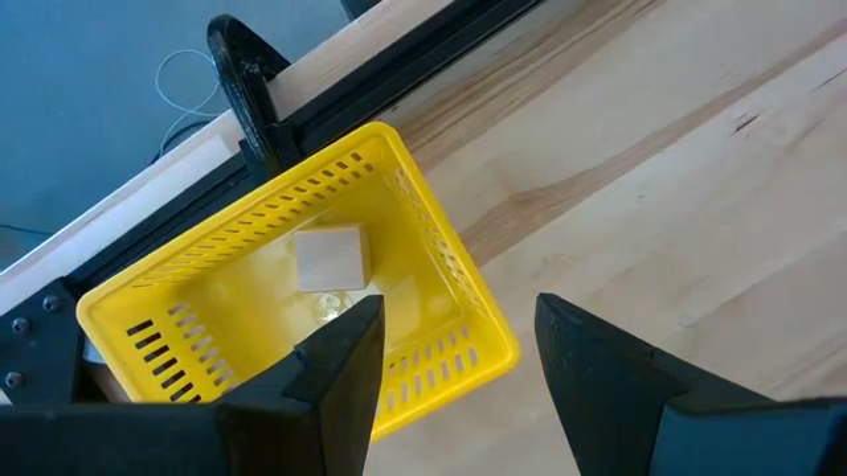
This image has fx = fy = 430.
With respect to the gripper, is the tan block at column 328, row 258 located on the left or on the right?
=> Hmm, left.
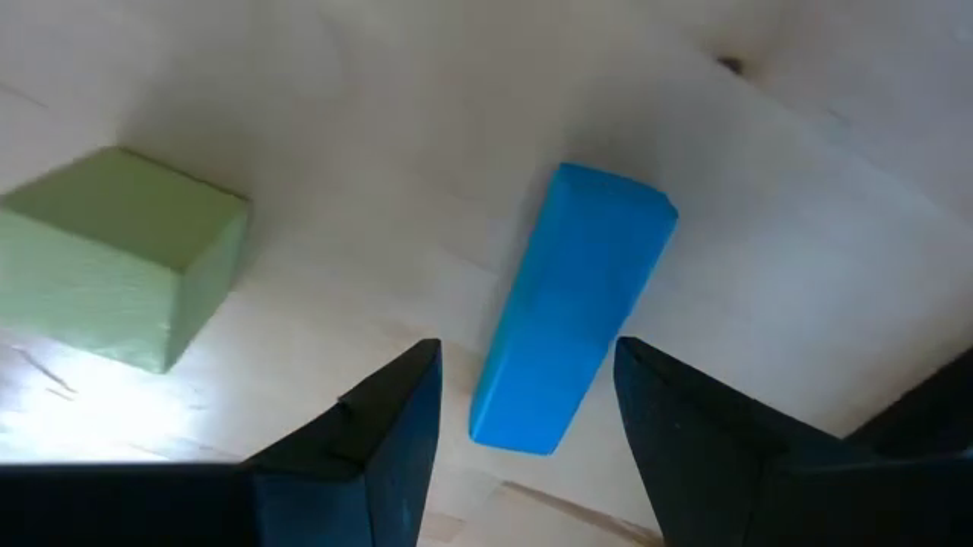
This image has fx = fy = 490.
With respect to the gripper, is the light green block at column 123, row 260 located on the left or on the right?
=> Hmm, left.
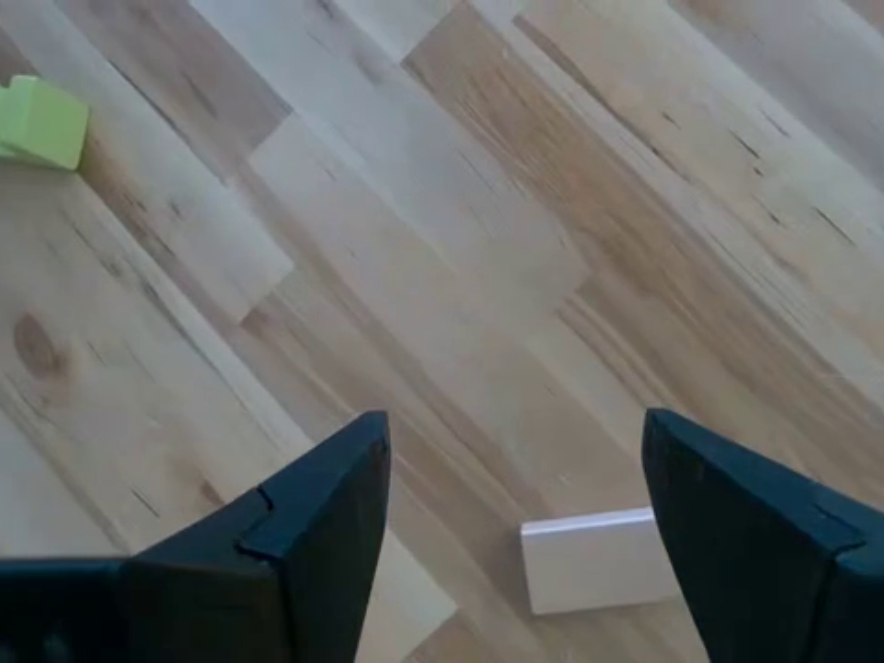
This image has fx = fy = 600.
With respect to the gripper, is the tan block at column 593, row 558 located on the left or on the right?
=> Hmm, right.
